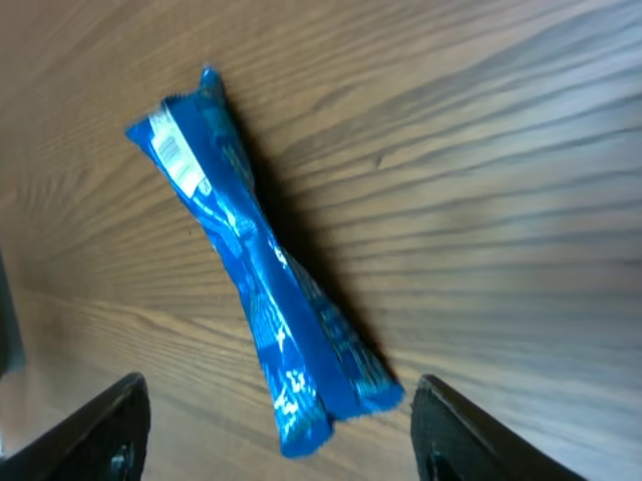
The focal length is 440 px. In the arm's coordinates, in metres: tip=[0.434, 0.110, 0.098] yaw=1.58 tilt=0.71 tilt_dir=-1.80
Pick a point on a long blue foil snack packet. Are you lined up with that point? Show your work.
Long blue foil snack packet: pixel (331, 385)
Spot straight below the gripper: (450, 271)
Gap right in the image ≈ -0.035 m
Gap up in the image ≈ -0.053 m
Image right, in the arm's axes = (cos(yaw), sin(yaw)) = (cos(1.58), sin(1.58)) = (-0.009, 1.000)
Image up, in the arm's axes = (-sin(yaw), cos(yaw)) = (-1.000, -0.009)
Move = gap right × image right + gap up × image up = -0.035 × (-0.009, 1.000) + (-0.053) × (-1.000, -0.009) = (0.053, -0.035) m
Target = tip + move = (0.434, 0.110) + (0.053, -0.035) = (0.487, 0.075) m
Length of the move = √(0.053² + (-0.035)²) = 0.064 m
Lined up (within 0.02 m)? 0.064 ≥ 0.02, so no
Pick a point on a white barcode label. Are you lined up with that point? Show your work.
White barcode label: pixel (179, 162)
Spot straight below the gripper: (450, 271)
Gap right in the image ≈ -0.119 m
Gap up in the image ≈ 0.038 m
Image right, in the arm's axes = (cos(yaw), sin(yaw)) = (cos(1.58), sin(1.58)) = (-0.009, 1.000)
Image up, in the arm's axes = (-sin(yaw), cos(yaw)) = (-1.000, -0.009)
Move = gap right × image right + gap up × image up = -0.119 × (-0.009, 1.000) + 0.038 × (-1.000, -0.009) = (-0.037, -0.119) m
Target = tip + move = (0.434, 0.110) + (-0.037, -0.119) = (0.397, -0.009) m
Length of the move = √((-0.037)² + (-0.119)²) = 0.125 m
Lined up (within 0.02 m)? 0.125 ≥ 0.02, so no
